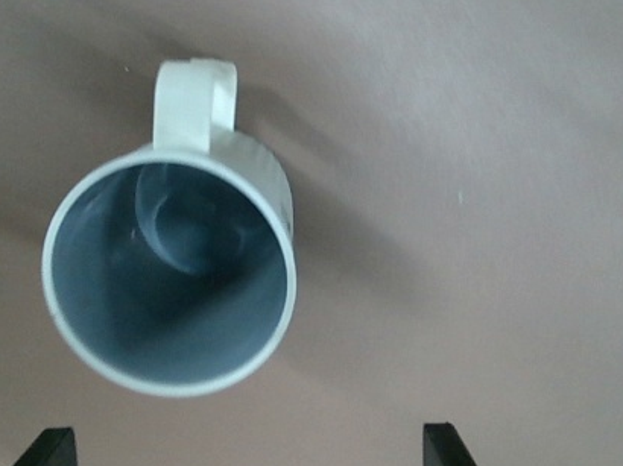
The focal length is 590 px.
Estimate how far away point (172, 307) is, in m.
0.249
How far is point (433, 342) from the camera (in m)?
0.288
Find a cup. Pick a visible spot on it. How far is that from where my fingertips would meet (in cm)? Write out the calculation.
Where the fingertips would meet: pixel (252, 433), depth: about 16.4 cm
Cup: pixel (170, 273), depth: about 27.3 cm
Forward = object depth - fingertip depth = 27.3 - 16.4 = 10.9 cm
Right of the fingertips: about -4.5 cm
Down from the fingertips: about -3.4 cm
Distance = sqrt(forward^2 + right^2 + down^2) = sqrt(10.9^2 + (-4.5)^2 + (-3.4)^2) = 12.3 cm
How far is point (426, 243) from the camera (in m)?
0.273
